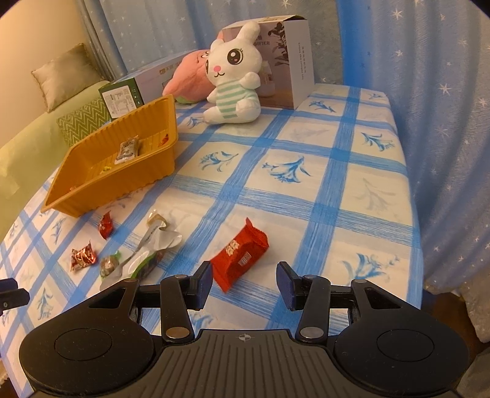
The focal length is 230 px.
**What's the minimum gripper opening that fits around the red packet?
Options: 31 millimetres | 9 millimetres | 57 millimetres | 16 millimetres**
31 millimetres

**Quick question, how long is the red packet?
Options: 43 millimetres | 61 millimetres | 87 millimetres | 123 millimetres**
61 millimetres

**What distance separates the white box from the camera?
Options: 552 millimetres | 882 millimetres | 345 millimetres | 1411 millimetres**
345 millimetres

